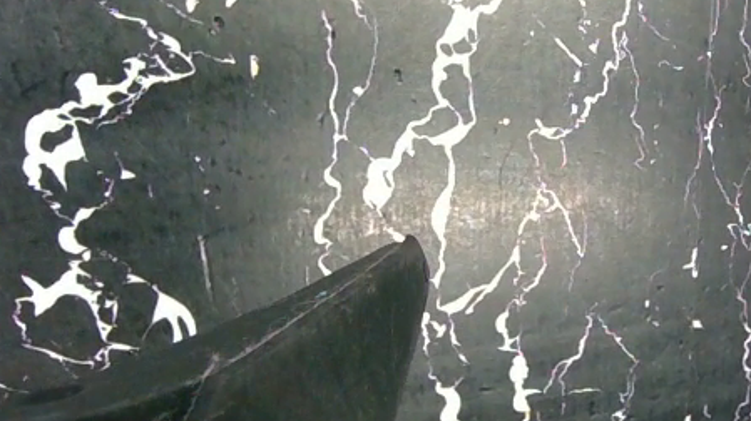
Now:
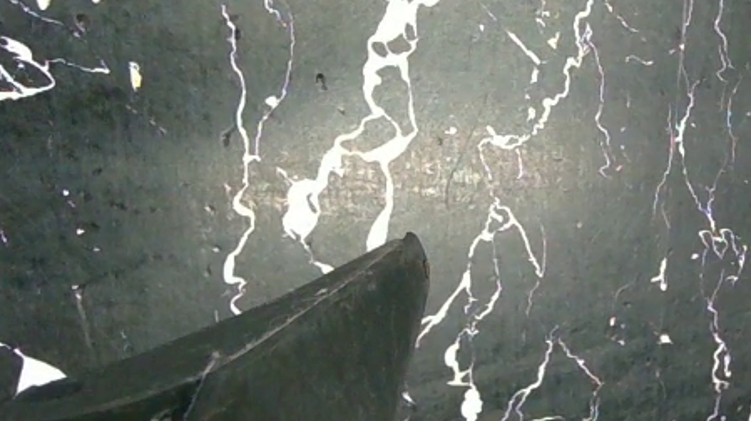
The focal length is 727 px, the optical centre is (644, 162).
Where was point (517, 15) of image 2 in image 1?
[562, 23]
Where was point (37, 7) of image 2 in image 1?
[186, 10]
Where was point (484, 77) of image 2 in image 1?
[533, 76]
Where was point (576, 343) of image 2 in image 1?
[613, 321]
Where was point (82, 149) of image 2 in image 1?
[211, 124]
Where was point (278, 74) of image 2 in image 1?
[364, 68]
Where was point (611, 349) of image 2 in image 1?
[646, 330]
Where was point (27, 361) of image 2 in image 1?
[161, 297]
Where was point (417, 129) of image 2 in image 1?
[476, 119]
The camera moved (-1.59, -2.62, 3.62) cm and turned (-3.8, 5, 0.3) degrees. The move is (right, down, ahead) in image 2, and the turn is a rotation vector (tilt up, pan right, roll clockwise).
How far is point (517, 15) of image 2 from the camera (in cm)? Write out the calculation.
In image 1: (562, 23)
Lens distortion: small
With the camera's turn undone = (562, 23) rotated by (3.8, -5, -0.3) degrees = (494, -29)
Disparity in y = -29 - 15 = -44 px
Pixels from centre = -29 - 162 = -191 px
Depth = (focal length * move down - pixels from centre * move ahead) / disparity = (727 * (-2.62) - (-191) * 3.62) / (-44) = (-1904.74 - (-691.42)) / (-44) = -1213.32 / (-44) = 27.6 cm
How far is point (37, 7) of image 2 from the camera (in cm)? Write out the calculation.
In image 1: (186, 10)
Lens distortion: too large to triangulate
Depth ~ 19.5 cm
